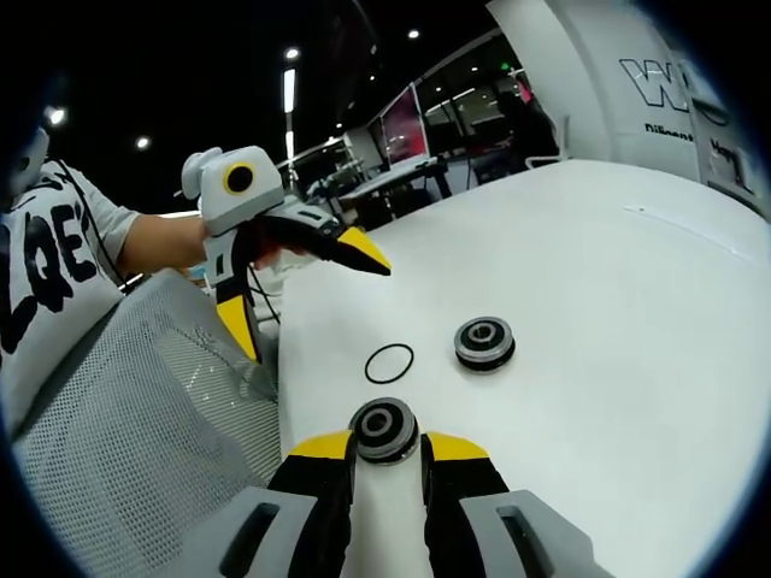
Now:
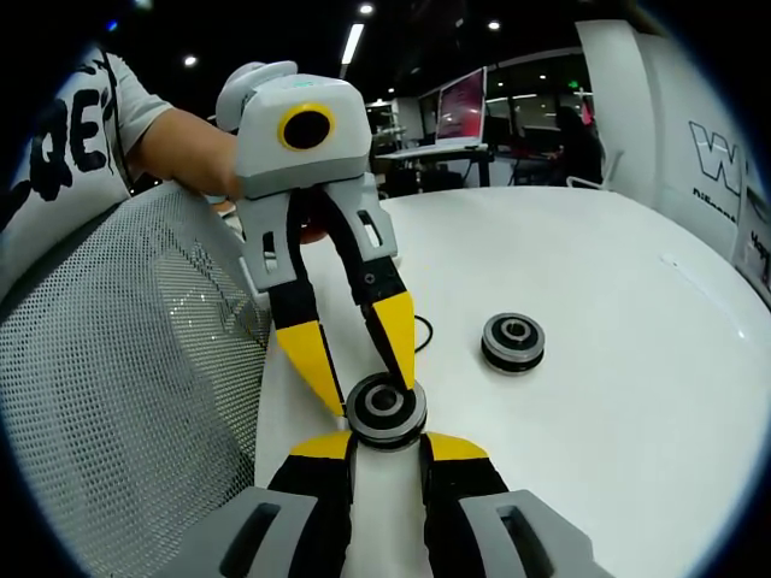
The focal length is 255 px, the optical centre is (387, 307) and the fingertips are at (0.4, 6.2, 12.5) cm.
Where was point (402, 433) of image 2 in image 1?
[396, 447]
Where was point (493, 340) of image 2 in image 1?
[463, 348]
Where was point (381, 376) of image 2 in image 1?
[373, 403]
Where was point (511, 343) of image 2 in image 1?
[481, 346]
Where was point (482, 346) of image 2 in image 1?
[456, 354]
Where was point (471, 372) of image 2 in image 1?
[451, 379]
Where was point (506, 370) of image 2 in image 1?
[482, 370]
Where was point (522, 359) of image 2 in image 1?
[493, 357]
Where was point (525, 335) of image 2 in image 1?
[492, 334]
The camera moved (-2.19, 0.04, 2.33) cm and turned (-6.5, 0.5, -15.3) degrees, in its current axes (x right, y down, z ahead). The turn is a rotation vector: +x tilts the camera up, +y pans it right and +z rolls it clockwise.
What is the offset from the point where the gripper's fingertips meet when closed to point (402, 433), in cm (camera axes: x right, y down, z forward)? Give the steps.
In image 1: (396, 447)
Lens distortion: too large to triangulate
Depth by eye ≈ 10.8 cm
Right of the camera ≈ 0.7 cm
Down from the camera ≈ 5.8 cm
Offset = (right, down, depth) − fingertips = (0.7, 5.8, 10.8) − (0.4, 6.2, 12.5) = (0.3, -0.4, -1.7) cm
Between the fingers? yes
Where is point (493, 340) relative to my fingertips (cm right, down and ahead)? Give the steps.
In image 1: (463, 348)
Lens distortion: too large to triangulate
Depth by eye ≈ 14.4 cm
Right of the camera ≈ 6.4 cm
Down from the camera ≈ 2.0 cm
Offset = (right, down, depth) − fingertips = (6.4, 2.0, 14.4) − (0.4, 6.2, 12.5) = (6.0, -4.2, 1.9) cm
Between the fingers? no
